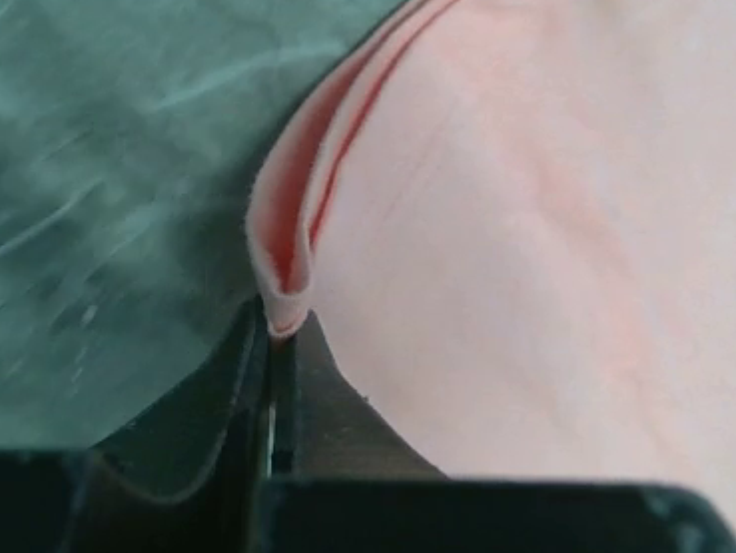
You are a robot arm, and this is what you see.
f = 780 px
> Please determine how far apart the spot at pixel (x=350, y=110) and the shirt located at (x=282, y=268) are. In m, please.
0.039
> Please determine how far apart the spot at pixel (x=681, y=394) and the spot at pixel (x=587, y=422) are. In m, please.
0.050
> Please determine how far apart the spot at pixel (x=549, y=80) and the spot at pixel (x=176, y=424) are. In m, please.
0.152
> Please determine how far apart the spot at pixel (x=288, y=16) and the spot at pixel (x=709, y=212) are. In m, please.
0.167
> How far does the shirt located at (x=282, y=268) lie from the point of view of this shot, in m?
0.178
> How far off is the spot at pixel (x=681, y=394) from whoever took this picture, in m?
0.290
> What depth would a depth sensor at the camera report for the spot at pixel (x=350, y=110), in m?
0.174
